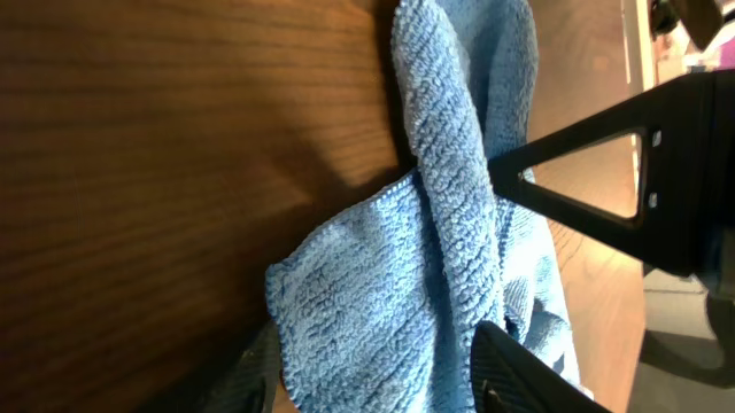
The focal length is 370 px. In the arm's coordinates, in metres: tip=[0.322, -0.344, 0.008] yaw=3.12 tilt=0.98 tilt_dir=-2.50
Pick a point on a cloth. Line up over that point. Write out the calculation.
Cloth: at (430, 262)
Spot straight below the gripper: (316, 326)
Gap right in the image ~ 0.048 m
Gap up in the image ~ 0.016 m
Image right, in the arm's axes = (cos(yaw), sin(yaw)) = (cos(3.12), sin(3.12)) = (-1.000, 0.022)
Image up, in the arm's axes = (-sin(yaw), cos(yaw)) = (-0.022, -1.000)
Move = gap right * image right + gap up * image up = 0.048 * (-1.000, 0.022) + 0.016 * (-0.022, -1.000) = (-0.048, -0.015) m
New position = tip + move = (0.322, -0.344) + (-0.048, -0.015) = (0.274, -0.359) m
Distance to move = sqrt((-0.048)**2 + (-0.015)**2) = 0.050 m
Lined up before moving (within 0.02 m)? 0.050 >= 0.02, so no
